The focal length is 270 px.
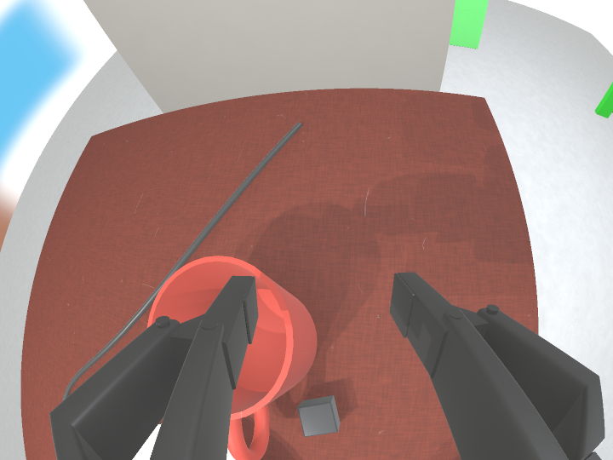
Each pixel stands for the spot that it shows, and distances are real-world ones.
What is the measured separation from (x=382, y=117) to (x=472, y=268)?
167 mm

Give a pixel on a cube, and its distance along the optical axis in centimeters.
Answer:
(318,416), 13.7 centimeters

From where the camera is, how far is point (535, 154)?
1.148 meters

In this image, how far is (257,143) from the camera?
260mm

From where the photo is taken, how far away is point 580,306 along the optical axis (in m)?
0.788

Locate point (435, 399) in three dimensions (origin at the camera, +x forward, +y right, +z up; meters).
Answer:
(0.144, 0.089, -0.117)

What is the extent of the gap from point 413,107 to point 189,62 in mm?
455

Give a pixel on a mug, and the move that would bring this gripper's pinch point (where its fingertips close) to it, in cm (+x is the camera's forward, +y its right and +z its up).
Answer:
[266, 347], offset (6.6, -3.7, -5.5)

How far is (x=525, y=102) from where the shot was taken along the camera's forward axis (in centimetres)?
131.1

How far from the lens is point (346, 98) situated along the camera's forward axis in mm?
267

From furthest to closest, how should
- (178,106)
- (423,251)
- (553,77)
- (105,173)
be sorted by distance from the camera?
(553,77) > (178,106) > (105,173) > (423,251)

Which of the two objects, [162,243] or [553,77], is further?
[553,77]

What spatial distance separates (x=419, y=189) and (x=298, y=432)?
0.211 meters

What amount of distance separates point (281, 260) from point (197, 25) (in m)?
0.460

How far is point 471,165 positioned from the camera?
20.8 centimetres

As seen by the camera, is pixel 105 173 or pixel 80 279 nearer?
pixel 80 279

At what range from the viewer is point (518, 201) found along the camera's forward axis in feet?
0.612

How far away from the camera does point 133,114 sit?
6.650 feet

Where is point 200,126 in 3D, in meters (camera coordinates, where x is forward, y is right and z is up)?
(0.293, -0.129, 0.126)
